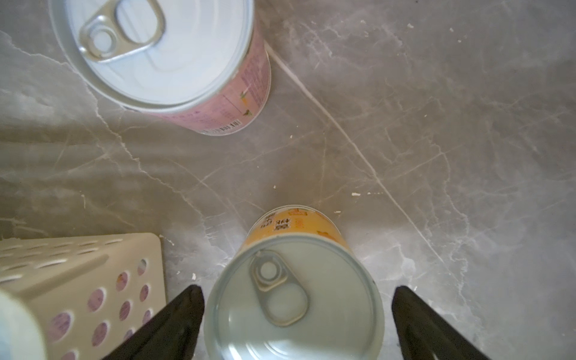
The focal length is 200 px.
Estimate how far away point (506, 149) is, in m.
0.149
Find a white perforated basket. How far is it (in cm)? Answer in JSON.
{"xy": [82, 291], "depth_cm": 8.4}
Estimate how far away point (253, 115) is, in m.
0.134
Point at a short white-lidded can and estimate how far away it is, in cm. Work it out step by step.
Pixel: (295, 303)
Edges: (216, 282), (374, 282)
Size in pixels = 374 − 216 = 158 px
True size ≈ 6.6 cm
Distance = focal length × true size ÷ size in pixels = 200 × 6.6 ÷ 158 = 8.4 cm
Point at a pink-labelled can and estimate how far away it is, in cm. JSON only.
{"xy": [175, 58], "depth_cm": 8.1}
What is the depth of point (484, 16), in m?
0.143
